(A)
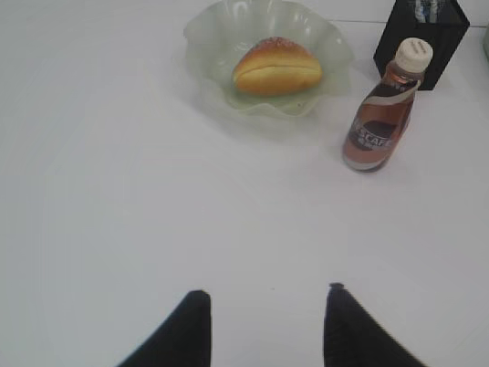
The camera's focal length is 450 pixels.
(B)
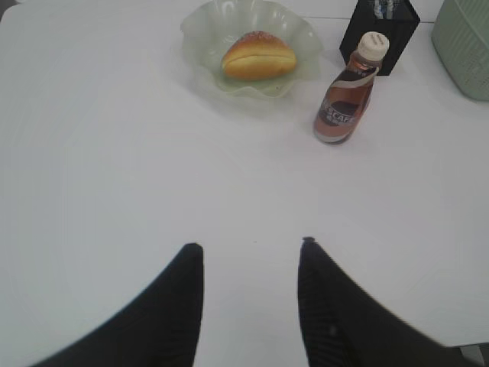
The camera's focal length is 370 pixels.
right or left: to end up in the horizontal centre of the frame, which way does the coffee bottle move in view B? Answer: left
